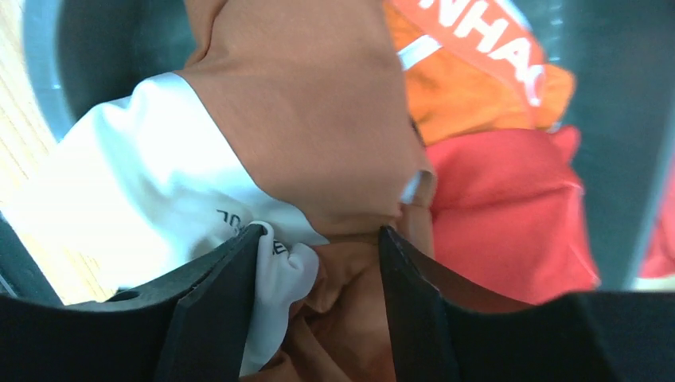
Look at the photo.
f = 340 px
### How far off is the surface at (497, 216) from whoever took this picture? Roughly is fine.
Its depth is about 0.14 m.

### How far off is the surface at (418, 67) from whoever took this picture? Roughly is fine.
Its depth is about 0.16 m.

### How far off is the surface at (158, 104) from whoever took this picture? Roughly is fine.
Its depth is about 0.12 m.

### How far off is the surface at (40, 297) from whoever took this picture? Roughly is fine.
Its depth is about 0.20 m.

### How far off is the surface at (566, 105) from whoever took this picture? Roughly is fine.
Its depth is about 0.19 m.

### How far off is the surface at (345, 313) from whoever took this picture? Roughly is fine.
Its depth is about 0.14 m.

